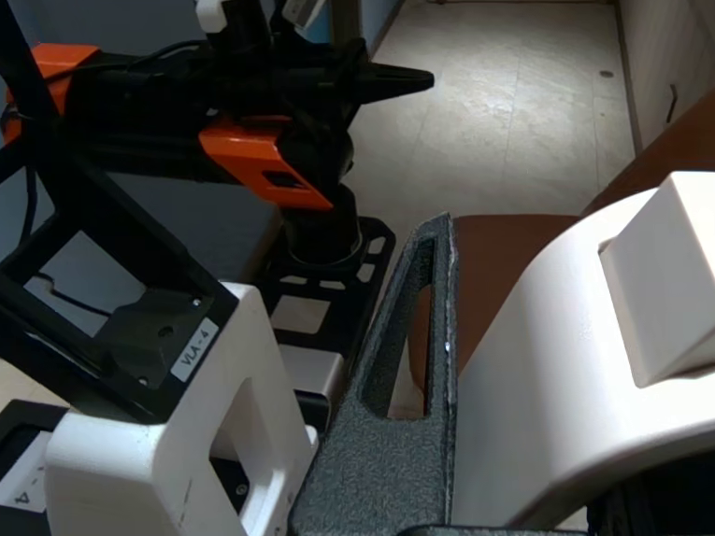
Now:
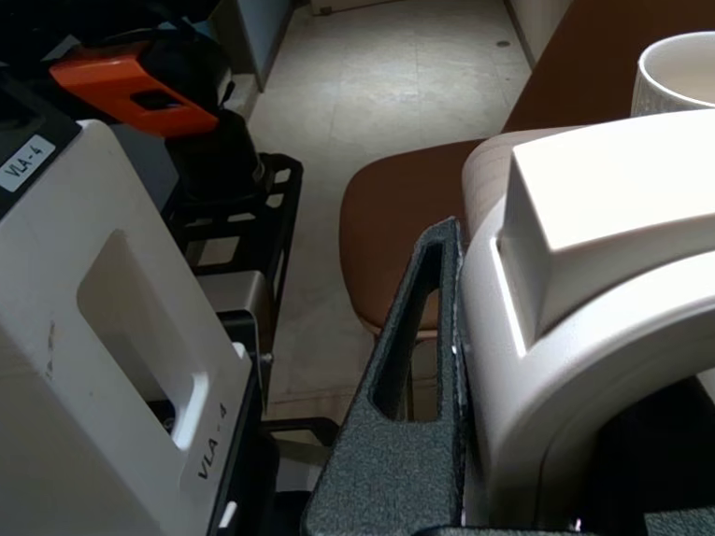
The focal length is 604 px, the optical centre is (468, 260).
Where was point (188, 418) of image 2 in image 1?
[263, 511]
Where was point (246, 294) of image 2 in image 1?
[325, 377]
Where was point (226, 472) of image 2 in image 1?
out of view
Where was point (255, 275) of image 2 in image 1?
[336, 357]
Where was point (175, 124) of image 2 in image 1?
[294, 200]
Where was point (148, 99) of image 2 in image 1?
[277, 177]
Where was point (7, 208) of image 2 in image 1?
[179, 398]
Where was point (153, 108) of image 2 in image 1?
[279, 185]
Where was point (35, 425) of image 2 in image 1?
out of view
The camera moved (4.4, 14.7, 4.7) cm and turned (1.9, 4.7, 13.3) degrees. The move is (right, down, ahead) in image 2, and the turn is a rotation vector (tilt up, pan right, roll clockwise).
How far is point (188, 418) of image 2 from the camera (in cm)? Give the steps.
Match in image 1: (263, 511)
Lens distortion: small
With the camera's turn undone = (263, 511) rotated by (-1.9, -4.7, -13.3) degrees = (272, 591)
Shift in y = 591 - 418 = 173 px
Pixels from centre = 591 - 260 = 331 px
Depth = (focal length · move down - pixels from centre · move ahead) / shift = (604 · 14.7 - 331 · 4.7) / 173 = (8878.8 - 1555.7) / 173 = 7323.1 / 173 = 42.3 cm
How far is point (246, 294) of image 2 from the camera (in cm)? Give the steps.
Match in image 1: (325, 377)
Lens distortion: small
With the camera's turn undone = (325, 377) rotated by (-1.9, -4.7, -13.3) degrees = (305, 437)
Shift in y = 437 - 294 = 143 px
Pixels from centre = 437 - 260 = 177 px
Depth = (focal length · move down - pixels from centre · move ahead) / shift = (604 · 14.7 - 177 · 4.7) / 143 = (8878.8 - 831.9) / 143 = 8046.9 / 143 = 56.3 cm
